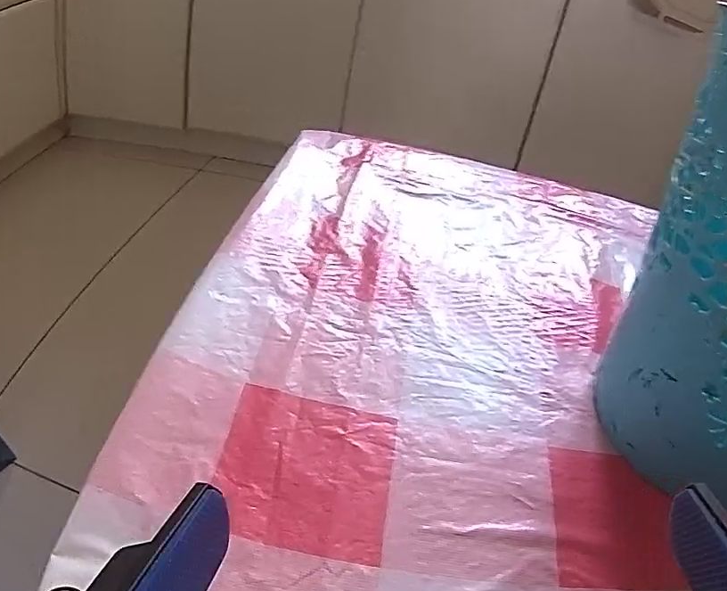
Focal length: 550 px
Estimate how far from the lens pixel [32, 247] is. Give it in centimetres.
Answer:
92.6 centimetres from the camera.
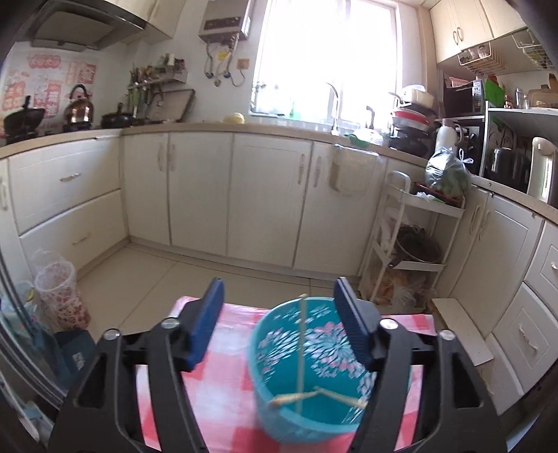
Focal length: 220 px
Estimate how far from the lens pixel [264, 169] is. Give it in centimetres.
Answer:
99.0 centimetres from the camera.
